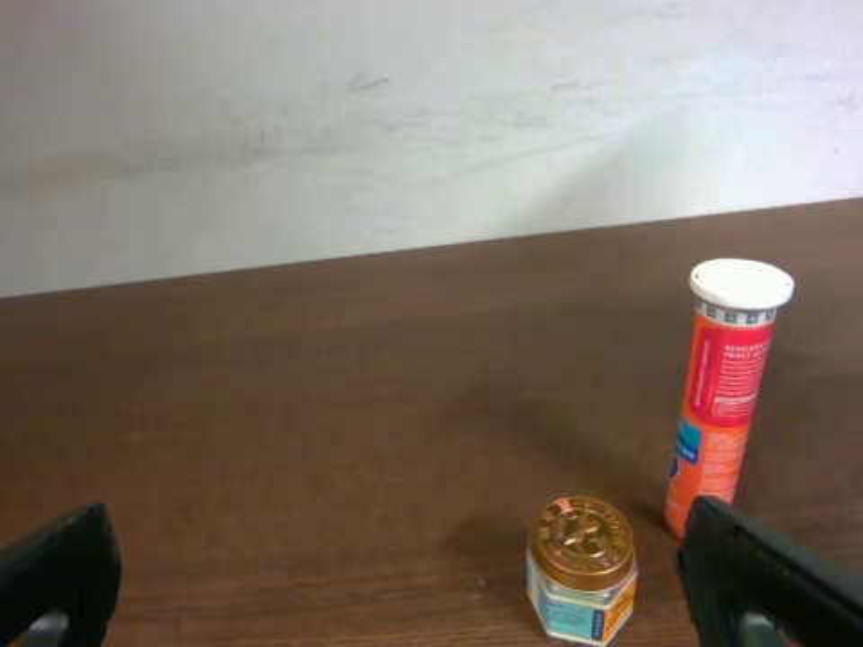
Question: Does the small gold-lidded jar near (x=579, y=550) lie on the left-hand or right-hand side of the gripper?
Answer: Right

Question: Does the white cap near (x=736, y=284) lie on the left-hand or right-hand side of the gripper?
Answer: Right

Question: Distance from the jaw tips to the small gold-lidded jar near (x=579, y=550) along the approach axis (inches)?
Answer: ~3.6 in

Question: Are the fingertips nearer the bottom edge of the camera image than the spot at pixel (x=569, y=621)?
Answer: No

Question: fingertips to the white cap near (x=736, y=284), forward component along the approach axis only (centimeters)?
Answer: ~13.3 cm

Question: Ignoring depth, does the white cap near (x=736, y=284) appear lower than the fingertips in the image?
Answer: No

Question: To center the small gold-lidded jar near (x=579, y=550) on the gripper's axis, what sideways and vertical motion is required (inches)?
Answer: Right by 2.6 in; down by 4.0 in

